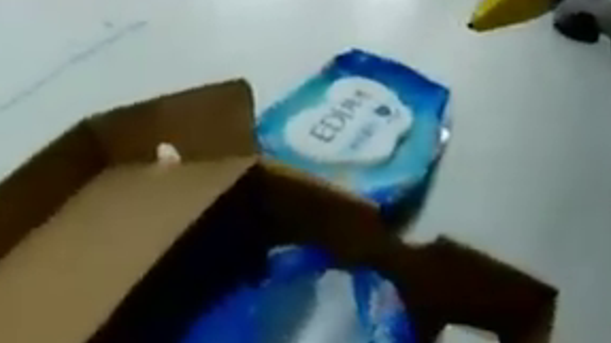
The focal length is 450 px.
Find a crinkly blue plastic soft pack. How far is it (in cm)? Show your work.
Position in the image: (362, 124)
Edges: (295, 91), (438, 157)
Size in pixels = sqrt((438 - 295)^2 + (157 - 91)^2) = 157 px
Real size ≈ 11.9 cm
Depth = focal length * real size / size in pixels = 450 * 11.9 / 157 = 34.1 cm
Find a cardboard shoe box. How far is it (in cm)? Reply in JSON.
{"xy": [71, 280], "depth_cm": 18.7}
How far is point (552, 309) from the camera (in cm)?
16.1
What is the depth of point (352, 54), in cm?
38.1
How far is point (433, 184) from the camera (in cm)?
33.4
